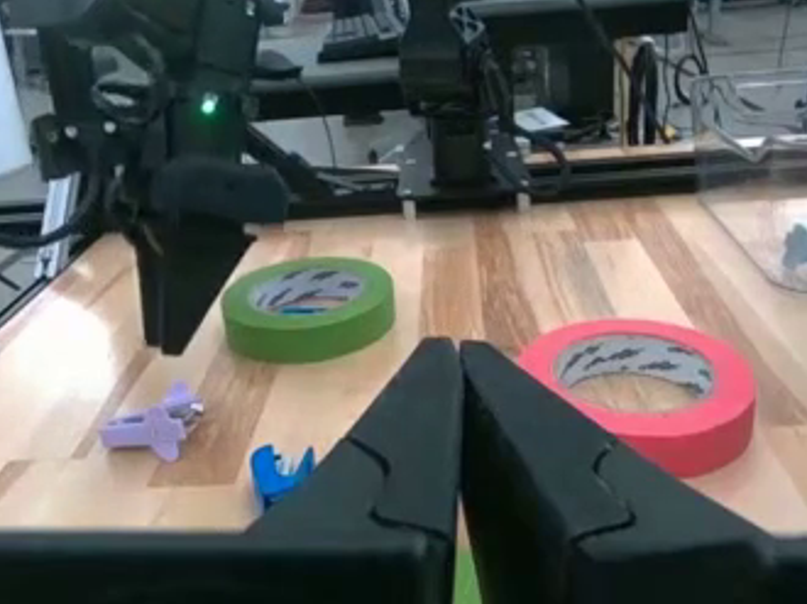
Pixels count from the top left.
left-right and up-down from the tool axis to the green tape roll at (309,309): Left: 61 mm; down: 174 mm.
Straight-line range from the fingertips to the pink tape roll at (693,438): 292 mm.
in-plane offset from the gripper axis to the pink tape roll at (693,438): Right: 130 mm; down: 158 mm.
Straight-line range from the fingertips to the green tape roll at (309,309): 420 mm.
